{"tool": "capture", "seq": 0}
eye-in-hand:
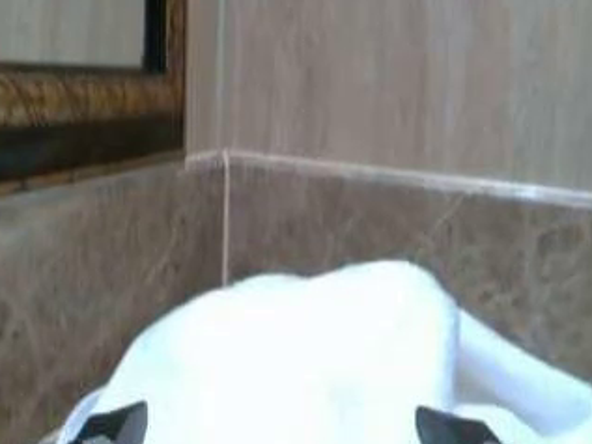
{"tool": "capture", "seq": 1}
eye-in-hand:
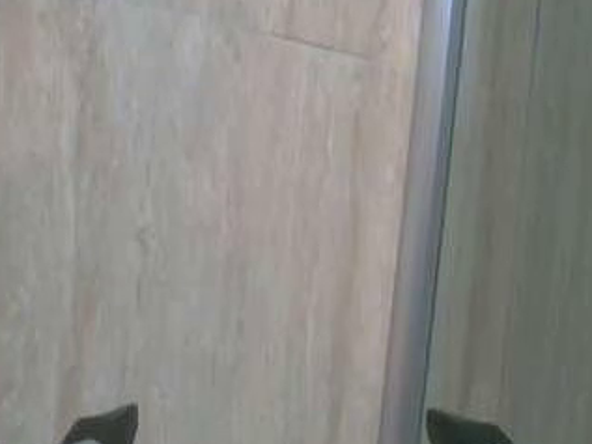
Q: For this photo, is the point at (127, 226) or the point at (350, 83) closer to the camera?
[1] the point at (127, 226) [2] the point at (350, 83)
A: [1] the point at (127, 226)
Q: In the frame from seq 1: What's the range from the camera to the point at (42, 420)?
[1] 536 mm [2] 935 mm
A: [1] 536 mm
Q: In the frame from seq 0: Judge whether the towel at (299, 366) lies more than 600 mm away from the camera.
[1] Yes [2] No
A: [2] No
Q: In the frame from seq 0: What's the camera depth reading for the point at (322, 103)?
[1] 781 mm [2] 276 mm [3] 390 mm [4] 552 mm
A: [4] 552 mm
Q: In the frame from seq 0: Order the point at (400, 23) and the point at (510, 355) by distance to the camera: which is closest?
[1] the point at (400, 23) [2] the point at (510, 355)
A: [2] the point at (510, 355)
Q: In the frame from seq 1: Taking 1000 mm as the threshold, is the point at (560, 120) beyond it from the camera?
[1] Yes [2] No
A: [2] No
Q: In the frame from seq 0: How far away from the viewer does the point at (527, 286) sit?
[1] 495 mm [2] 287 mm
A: [1] 495 mm
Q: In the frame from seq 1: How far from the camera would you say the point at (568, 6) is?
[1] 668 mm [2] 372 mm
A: [1] 668 mm
